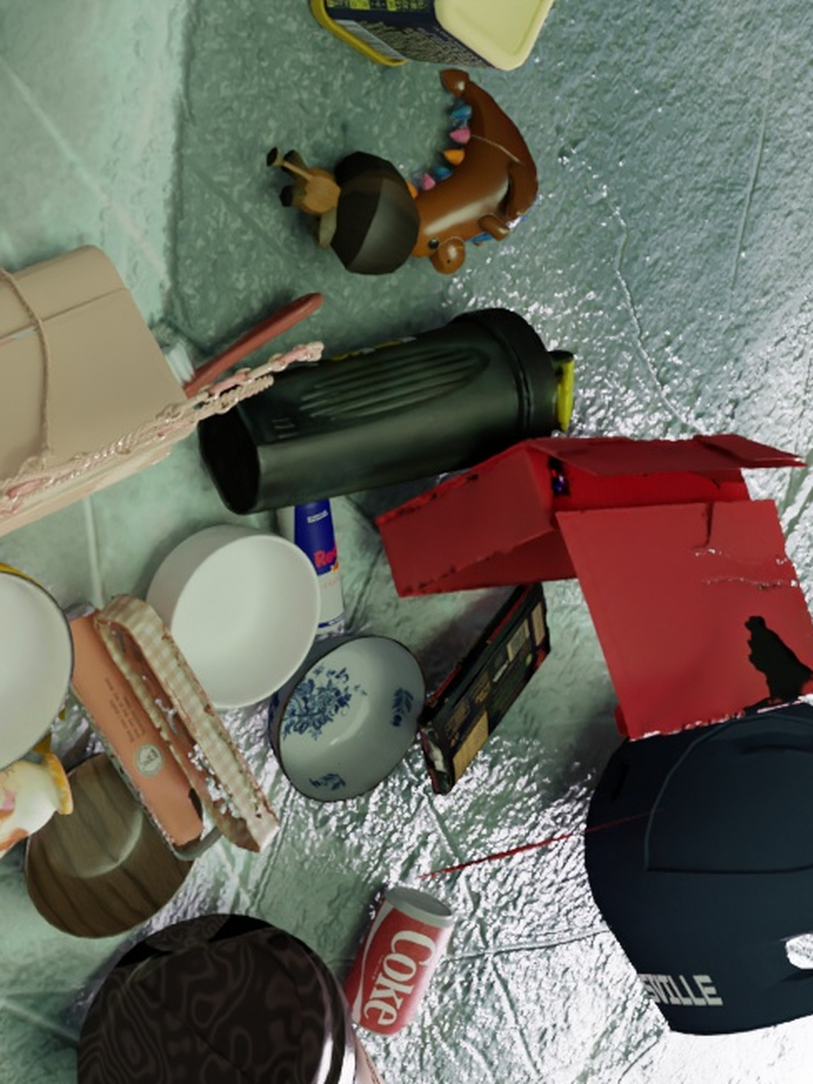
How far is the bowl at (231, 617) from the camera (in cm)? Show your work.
Edges: (191, 534), (286, 683)
True size ≈ 10.2 cm
Size in pixels = √((286 - 191)² + (683 - 534)²) = 177 px
Focal length ≈ 1530 px
Depth = focal length · true size / size in pixels = 1530 · 10.2 / 177 = 88.2 cm
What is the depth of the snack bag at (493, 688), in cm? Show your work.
Edges: (544, 595), (425, 764)
True size ≈ 13.8 cm
Size in pixels = √((544 - 425)² + (764 - 595)²) = 207 px
Depth = focal length · true size / size in pixels = 1530 · 13.8 / 207 = 102.0 cm
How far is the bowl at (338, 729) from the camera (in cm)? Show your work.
Edges: (344, 635), (344, 801)
True size ≈ 10.4 cm
Size in pixels = 801 - 635 = 166 px
Depth = focal length · true size / size in pixels = 1530 · 10.4 / 166 = 95.9 cm
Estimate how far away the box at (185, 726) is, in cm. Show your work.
Edges: (113, 599), (262, 852)
True size ≈ 16.4 cm
Size in pixels = √((262 - 113)² + (852 - 599)²) = 294 px
Depth = focal length · true size / size in pixels = 1530 · 16.4 / 294 = 85.3 cm
